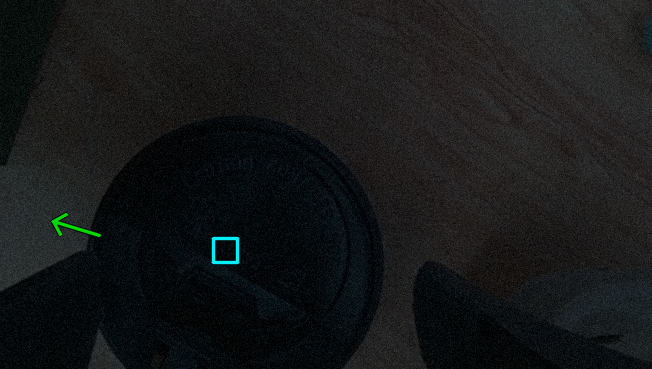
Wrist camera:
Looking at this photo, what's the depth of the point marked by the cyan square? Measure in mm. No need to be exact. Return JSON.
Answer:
{"estimate_mm": 157}
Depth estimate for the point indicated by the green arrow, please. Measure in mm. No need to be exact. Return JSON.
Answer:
{"estimate_mm": 251}
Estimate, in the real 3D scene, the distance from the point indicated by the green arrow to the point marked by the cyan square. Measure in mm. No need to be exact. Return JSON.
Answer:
{"estimate_mm": 135}
